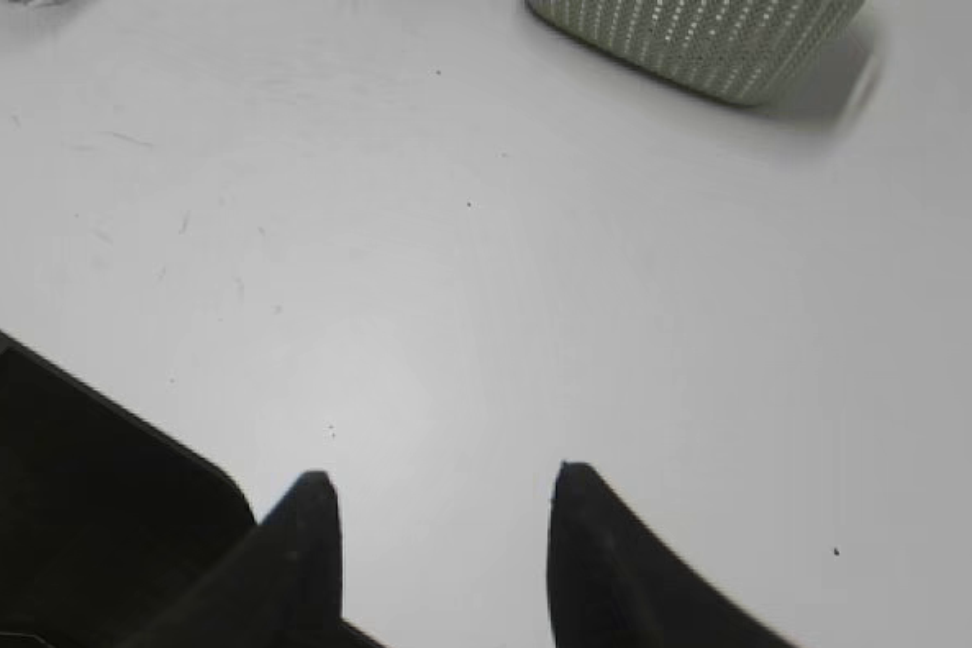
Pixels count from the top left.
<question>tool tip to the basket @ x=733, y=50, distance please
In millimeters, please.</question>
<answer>Roughly 402 millimeters</answer>
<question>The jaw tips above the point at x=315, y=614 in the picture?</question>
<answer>Yes</answer>
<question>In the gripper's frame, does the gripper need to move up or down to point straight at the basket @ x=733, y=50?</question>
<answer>Up</answer>
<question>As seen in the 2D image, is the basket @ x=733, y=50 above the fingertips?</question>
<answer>Yes</answer>
